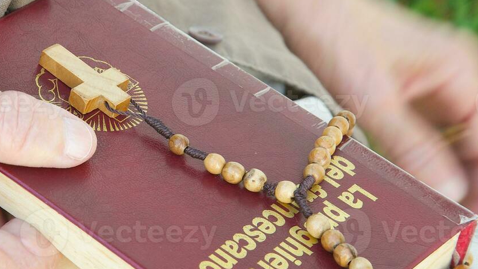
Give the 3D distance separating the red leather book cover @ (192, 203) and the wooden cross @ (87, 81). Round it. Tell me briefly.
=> Somewhere around 0.06 m.
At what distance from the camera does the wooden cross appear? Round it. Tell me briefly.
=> About 0.42 m.
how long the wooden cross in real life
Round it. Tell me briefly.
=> Somewhere around 0.03 m.
